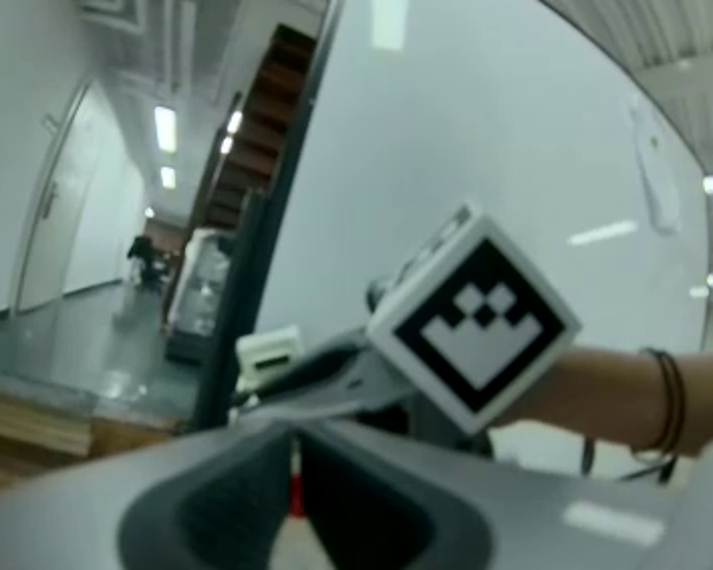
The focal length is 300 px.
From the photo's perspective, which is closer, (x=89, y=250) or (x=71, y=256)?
(x=71, y=256)

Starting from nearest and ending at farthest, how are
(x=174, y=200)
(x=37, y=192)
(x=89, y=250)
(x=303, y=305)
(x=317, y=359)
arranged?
(x=317, y=359) → (x=303, y=305) → (x=37, y=192) → (x=89, y=250) → (x=174, y=200)

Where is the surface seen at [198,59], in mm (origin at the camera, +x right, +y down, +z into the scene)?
(-1246, -1913, 1940)

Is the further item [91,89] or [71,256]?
[71,256]

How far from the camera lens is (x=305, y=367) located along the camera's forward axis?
8.57 inches

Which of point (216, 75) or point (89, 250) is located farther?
point (89, 250)

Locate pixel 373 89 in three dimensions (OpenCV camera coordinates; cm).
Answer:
(2.8, -23.5, 33.2)

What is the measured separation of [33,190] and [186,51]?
5.263 ft

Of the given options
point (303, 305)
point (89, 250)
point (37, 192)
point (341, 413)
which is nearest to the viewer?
point (341, 413)

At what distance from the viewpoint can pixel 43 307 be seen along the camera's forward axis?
6.041 feet

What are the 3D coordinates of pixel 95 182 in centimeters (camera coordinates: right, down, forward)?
(-276.5, -111.8, 242.0)

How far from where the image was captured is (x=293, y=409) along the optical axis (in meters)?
0.16

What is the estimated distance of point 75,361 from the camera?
53.88 inches

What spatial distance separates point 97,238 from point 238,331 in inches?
160.49

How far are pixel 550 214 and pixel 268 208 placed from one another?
39.4 cm

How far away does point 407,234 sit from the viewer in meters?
0.34

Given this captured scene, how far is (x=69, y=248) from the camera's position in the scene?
7.249ft

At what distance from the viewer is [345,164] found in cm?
32.1

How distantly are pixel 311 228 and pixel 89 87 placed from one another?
2.98m

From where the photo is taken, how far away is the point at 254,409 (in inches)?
7.21

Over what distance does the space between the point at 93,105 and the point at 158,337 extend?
231.0 cm

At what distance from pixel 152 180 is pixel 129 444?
390.5 centimetres

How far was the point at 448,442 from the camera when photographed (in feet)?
0.43
